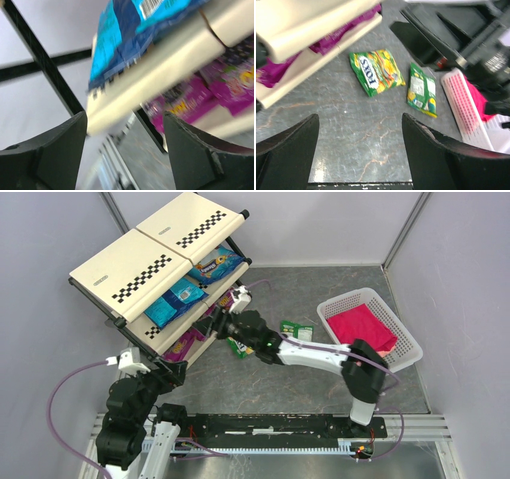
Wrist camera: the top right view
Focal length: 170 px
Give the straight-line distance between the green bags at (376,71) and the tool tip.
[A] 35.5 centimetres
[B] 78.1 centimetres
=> A
